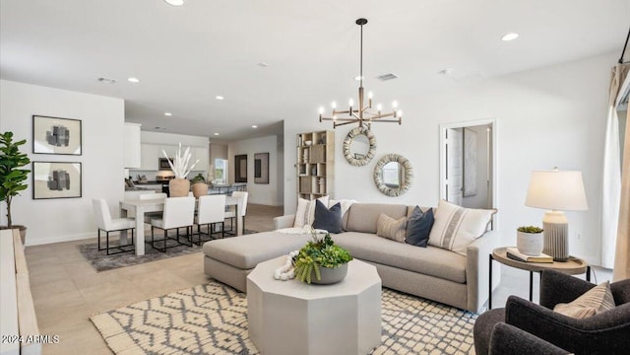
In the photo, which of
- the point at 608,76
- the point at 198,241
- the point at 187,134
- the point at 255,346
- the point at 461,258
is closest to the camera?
the point at 255,346

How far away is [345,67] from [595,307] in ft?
11.6

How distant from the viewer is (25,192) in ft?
15.8

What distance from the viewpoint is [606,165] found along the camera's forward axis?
3.59m

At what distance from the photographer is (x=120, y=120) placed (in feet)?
18.7

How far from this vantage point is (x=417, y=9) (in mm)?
2598

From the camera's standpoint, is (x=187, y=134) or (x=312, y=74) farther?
(x=187, y=134)

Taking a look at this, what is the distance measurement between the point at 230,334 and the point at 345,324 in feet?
3.06

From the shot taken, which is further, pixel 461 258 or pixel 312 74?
pixel 312 74

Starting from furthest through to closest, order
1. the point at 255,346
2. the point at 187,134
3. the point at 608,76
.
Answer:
the point at 187,134 > the point at 608,76 > the point at 255,346

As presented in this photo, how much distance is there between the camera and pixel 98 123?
5.46m

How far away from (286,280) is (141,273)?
244 centimetres

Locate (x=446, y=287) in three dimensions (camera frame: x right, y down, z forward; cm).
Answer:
(117, 98, 265)

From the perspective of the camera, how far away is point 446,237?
9.96 feet

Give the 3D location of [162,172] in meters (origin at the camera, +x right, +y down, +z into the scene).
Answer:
(-4.96, -0.18, 9.72)

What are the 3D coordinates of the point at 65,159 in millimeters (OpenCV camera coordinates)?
(-4304, -314, 5137)

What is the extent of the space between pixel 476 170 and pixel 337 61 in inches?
199

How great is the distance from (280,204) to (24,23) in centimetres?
853

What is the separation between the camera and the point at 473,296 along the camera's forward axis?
2.48 m

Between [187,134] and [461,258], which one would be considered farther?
[187,134]

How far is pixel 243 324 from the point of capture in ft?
7.84

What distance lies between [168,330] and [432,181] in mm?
4476

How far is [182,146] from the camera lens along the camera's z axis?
10.3 metres
